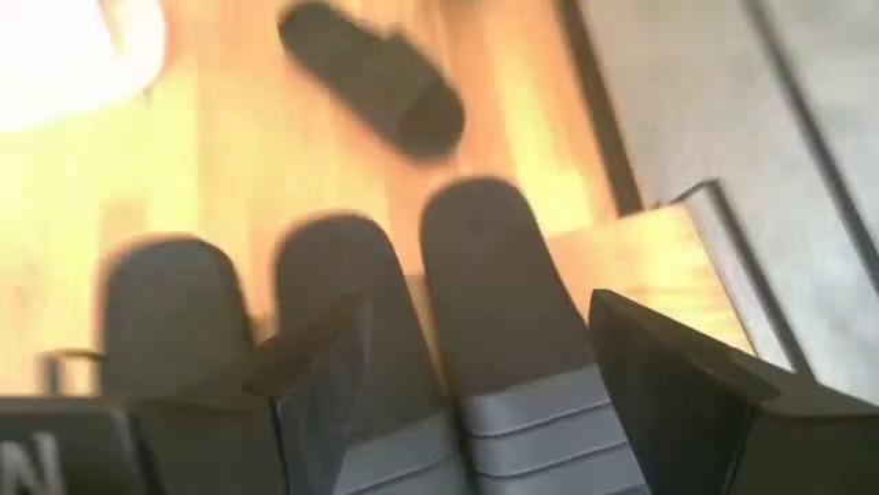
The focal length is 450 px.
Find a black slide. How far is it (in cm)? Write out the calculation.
Position in the image: (371, 66)
Endpoints: (347, 105), (406, 39)
Span in pixels = √((406 - 347)² + (105 - 39)²) = 89 px
True span ≈ 8.9 cm
Depth = focal length · true span / span in pixels = 450 · 8.9 / 89 = 45.0 cm
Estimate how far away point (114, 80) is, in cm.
45.8
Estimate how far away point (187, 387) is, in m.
0.23
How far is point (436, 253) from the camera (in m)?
0.27
